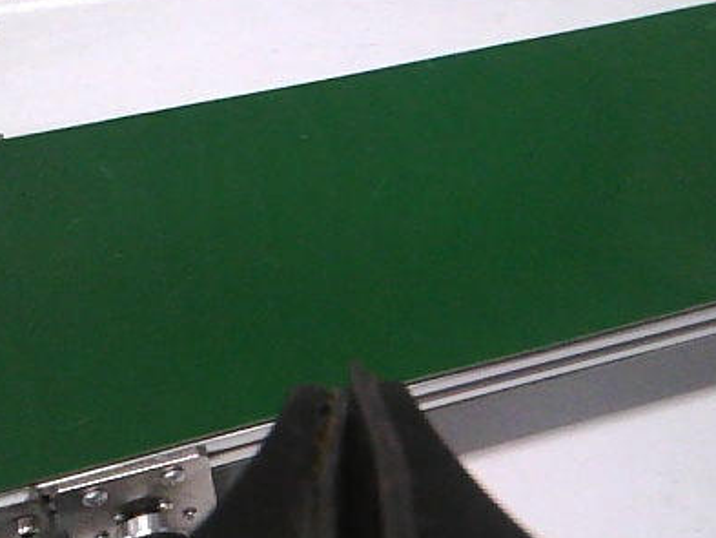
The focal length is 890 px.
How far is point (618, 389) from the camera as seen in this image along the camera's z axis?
38.2 centimetres

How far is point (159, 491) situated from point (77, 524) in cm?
2.7

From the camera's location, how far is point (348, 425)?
4.41 inches

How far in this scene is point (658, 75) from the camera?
0.388 metres

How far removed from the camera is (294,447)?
0.316 ft

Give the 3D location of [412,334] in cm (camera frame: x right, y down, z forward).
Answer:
(1.9, 2.3, 31.1)

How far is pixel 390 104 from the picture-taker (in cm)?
37.4

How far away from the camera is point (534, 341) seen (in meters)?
0.312

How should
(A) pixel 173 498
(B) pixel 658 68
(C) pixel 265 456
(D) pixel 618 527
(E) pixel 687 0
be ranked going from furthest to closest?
(E) pixel 687 0 > (B) pixel 658 68 > (D) pixel 618 527 > (A) pixel 173 498 > (C) pixel 265 456

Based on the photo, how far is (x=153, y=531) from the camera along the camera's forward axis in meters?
0.294

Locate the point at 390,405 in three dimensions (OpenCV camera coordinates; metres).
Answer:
(0.004, 0.016, 0.108)

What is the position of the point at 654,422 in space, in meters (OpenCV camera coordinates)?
(0.122, 0.063, 0.373)

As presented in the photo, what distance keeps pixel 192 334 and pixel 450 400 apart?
0.093 meters

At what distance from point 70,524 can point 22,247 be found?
102 millimetres

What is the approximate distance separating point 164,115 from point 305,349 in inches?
4.94

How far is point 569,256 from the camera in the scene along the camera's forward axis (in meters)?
0.332

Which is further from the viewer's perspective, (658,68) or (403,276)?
(658,68)

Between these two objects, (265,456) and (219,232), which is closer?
(265,456)

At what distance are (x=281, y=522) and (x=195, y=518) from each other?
0.809ft

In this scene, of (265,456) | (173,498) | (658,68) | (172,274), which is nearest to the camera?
(265,456)

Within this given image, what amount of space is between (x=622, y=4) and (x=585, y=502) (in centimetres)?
30.5

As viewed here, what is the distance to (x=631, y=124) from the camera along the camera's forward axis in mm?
371
